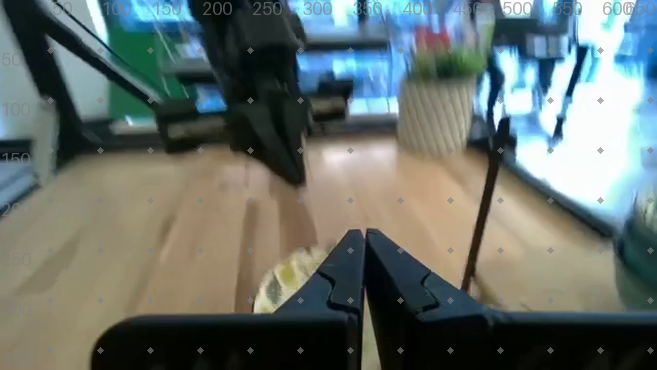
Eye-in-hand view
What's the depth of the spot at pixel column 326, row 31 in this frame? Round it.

1.12 meters

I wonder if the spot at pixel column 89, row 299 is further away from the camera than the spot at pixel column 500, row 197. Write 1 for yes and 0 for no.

0

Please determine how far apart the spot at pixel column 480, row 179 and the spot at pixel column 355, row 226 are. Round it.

0.24 meters

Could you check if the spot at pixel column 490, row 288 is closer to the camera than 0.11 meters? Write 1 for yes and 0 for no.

0

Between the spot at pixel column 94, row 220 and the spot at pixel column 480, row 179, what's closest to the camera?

the spot at pixel column 94, row 220

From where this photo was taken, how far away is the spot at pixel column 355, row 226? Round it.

0.42 meters

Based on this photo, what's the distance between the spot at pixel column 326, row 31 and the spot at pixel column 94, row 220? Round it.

0.94 meters

